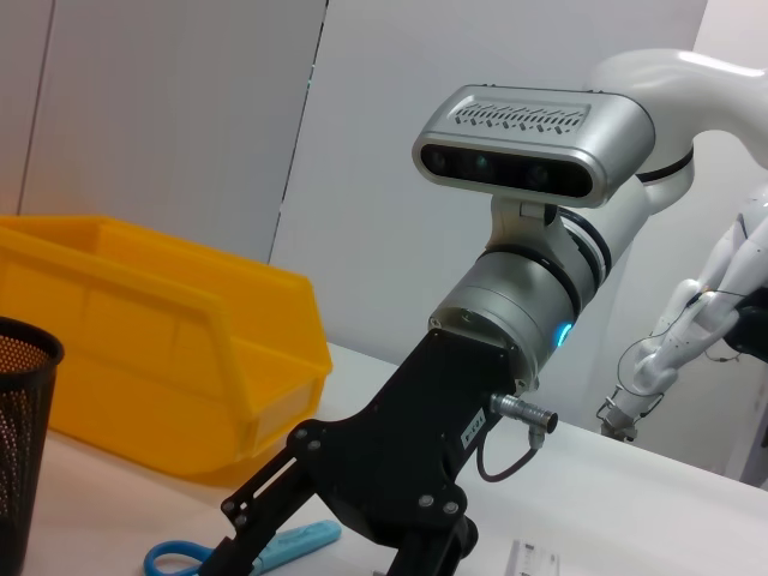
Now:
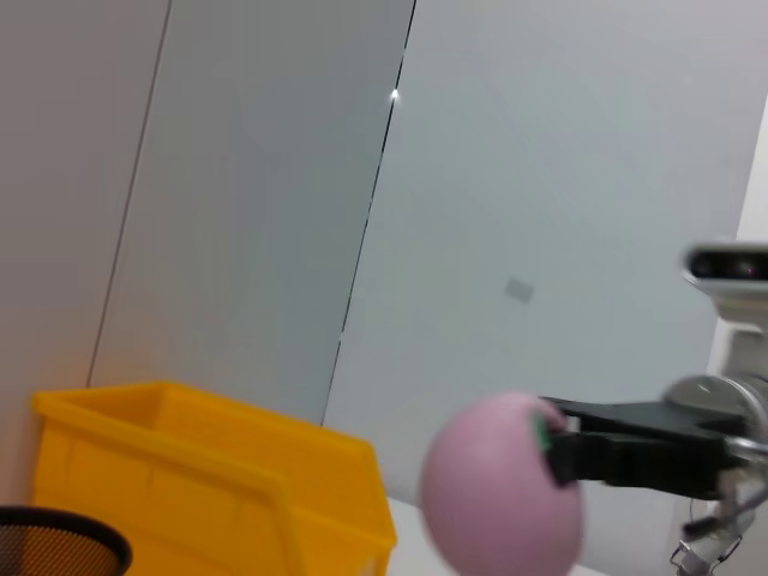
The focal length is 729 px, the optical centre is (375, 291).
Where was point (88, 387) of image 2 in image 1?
[18, 214]
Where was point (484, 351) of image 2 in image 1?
[427, 204]
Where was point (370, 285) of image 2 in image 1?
[315, 135]
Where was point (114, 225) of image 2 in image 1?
[37, 40]
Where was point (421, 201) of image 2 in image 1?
[370, 46]
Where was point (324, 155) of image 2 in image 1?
out of view
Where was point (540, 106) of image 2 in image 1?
out of view
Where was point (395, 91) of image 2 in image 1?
out of view
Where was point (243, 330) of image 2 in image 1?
[181, 171]
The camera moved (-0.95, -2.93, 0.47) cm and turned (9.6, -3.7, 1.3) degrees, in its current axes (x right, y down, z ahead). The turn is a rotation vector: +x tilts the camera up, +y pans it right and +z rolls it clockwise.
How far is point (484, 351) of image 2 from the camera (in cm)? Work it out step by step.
In image 1: (427, 204)
Lens distortion: small
Corrected for the turn = (427, 204) rotated by (-9.6, 3.7, -1.3) degrees = (474, 325)
Shift in y = 325 - 351 = -26 px
Pixels from centre = 325 - 291 = 34 px
Depth = (focal length * move down - pixels from centre * move ahead) / shift = (729 * (-2.93) - 34 * 0.47) / (-26) = (-2135.97 - 15.98) / (-26) = -2151.95 / (-26) = 82.8 cm
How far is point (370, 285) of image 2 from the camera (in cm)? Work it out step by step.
In image 1: (315, 135)
Lens distortion: small
Corrected for the turn = (315, 135) rotated by (-9.6, 3.7, -1.3) degrees = (361, 261)
Shift in y = 261 - 285 = -24 px
Pixels from centre = 261 - 291 = -30 px
Depth = (focal length * move down - pixels from centre * move ahead) / shift = (729 * (-2.93) - (-30) * 0.47) / (-24) = (-2135.97 - (-14.1)) / (-24) = -2121.87 / (-24) = 88.4 cm
